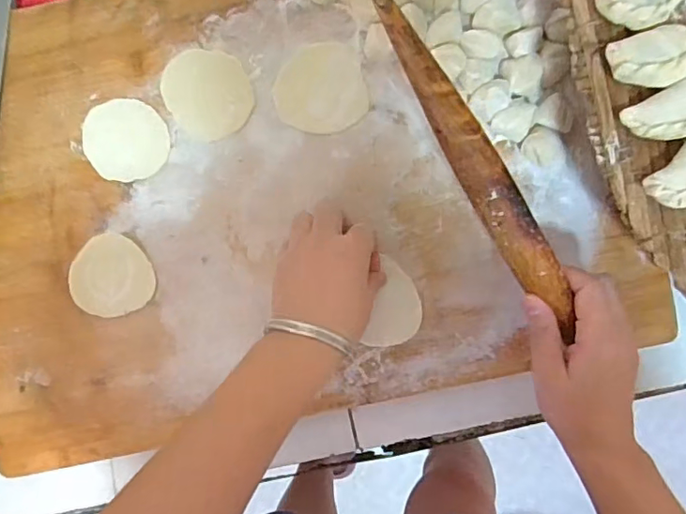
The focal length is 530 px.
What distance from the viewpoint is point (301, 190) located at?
0.424 meters

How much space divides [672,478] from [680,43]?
1.185m

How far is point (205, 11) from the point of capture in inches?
16.43

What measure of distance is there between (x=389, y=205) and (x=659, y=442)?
3.550 ft

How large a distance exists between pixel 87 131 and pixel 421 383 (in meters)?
0.335

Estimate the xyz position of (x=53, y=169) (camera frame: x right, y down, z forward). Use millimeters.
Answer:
(-232, -70, 422)

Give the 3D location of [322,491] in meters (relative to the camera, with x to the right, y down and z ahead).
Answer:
(-0.036, 0.409, 0.924)

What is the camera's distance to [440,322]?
16.82 inches

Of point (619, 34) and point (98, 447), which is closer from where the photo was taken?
point (619, 34)

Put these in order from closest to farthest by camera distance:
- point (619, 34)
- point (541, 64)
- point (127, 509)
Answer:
1. point (127, 509)
2. point (619, 34)
3. point (541, 64)

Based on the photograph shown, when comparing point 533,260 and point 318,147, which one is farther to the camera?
point 318,147

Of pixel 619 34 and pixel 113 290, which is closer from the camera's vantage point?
pixel 619 34

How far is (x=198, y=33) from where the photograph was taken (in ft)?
1.371

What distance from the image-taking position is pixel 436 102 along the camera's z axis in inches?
12.17

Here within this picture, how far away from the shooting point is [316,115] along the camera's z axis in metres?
0.419

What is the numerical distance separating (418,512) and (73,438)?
469 millimetres

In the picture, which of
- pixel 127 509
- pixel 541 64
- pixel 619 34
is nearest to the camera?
pixel 127 509

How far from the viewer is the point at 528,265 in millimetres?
344

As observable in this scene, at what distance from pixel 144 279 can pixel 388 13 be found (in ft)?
0.900

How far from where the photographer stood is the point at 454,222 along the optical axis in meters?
0.422

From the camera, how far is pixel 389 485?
115.8 centimetres

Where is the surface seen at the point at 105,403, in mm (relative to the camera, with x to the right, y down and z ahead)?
(-195, 121, 435)

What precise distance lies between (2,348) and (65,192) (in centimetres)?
13.6
